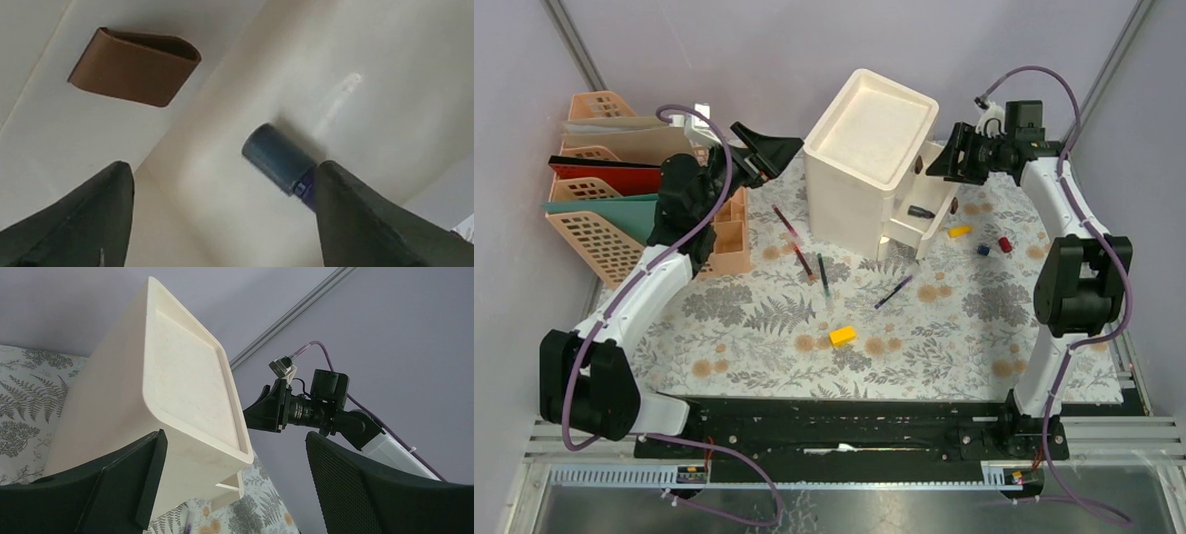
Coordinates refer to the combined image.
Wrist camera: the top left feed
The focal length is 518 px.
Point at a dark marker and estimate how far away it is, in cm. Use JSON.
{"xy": [282, 162], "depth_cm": 23.9}
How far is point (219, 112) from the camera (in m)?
0.275
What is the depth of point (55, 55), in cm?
13.3
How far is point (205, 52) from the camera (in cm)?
17.7
